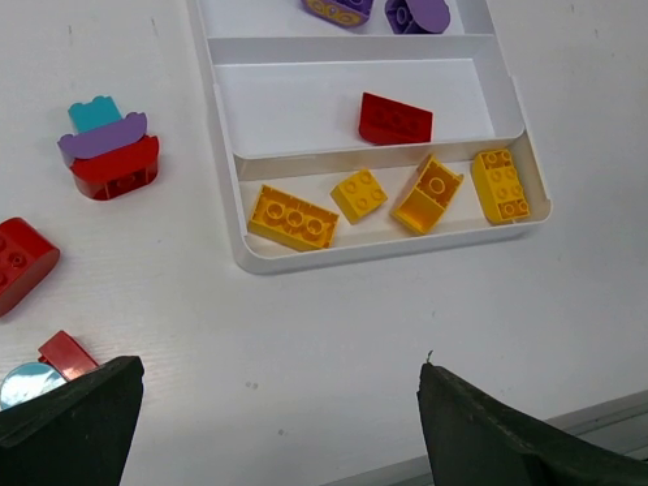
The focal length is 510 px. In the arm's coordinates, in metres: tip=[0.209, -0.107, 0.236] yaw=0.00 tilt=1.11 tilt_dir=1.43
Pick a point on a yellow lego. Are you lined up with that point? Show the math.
Yellow lego: at (285, 219)
Going straight down, the gripper lands at: (202, 402)
Error right in the picture ≈ 0.053 m
Error up in the picture ≈ 0.136 m
Picture right, in the arm's axes = (cos(yaw), sin(yaw)) = (cos(0.00), sin(0.00)) = (1.000, 0.000)
Picture up, in the arm's axes = (-sin(yaw), cos(yaw)) = (0.000, 1.000)
Move = error right × picture right + error up × picture up = 0.053 × (1.000, 0.000) + 0.136 × (0.000, 1.000) = (0.053, 0.136) m
Goal = tip + move = (0.209, -0.107) + (0.053, 0.136) = (0.262, 0.029) m
Length of the move = √(0.053² + 0.136²) = 0.146 m
Lined up (within 0.02 m)? 0.146 ≥ 0.02, so no
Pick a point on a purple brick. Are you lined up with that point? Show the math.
Purple brick: at (82, 146)
Going straight down, the gripper lands at: (202, 402)
Error right in the picture ≈ -0.092 m
Error up in the picture ≈ 0.167 m
Picture right, in the arm's axes = (cos(yaw), sin(yaw)) = (cos(0.00), sin(0.00)) = (1.000, 0.000)
Picture up, in the arm's axes = (-sin(yaw), cos(yaw)) = (0.000, 1.000)
Move = error right × picture right + error up × picture up = -0.092 × (1.000, 0.000) + 0.167 × (0.000, 1.000) = (-0.092, 0.167) m
Goal = tip + move = (0.209, -0.107) + (-0.092, 0.167) = (0.117, 0.060) m
Length of the move = √((-0.092)² + 0.167²) = 0.191 m
Lined up (within 0.02 m)? 0.191 ≥ 0.02, so no
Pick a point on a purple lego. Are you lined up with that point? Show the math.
Purple lego: at (411, 16)
Going straight down, the gripper lands at: (202, 402)
Error right in the picture ≈ 0.159 m
Error up in the picture ≈ 0.333 m
Picture right, in the arm's axes = (cos(yaw), sin(yaw)) = (cos(0.00), sin(0.00)) = (1.000, 0.000)
Picture up, in the arm's axes = (-sin(yaw), cos(yaw)) = (0.000, 1.000)
Move = error right × picture right + error up × picture up = 0.159 × (1.000, 0.000) + 0.333 × (0.000, 1.000) = (0.159, 0.333) m
Goal = tip + move = (0.209, -0.107) + (0.159, 0.333) = (0.368, 0.226) m
Length of the move = √(0.159² + 0.333²) = 0.369 m
Lined up (within 0.02 m)? 0.369 ≥ 0.02, so no
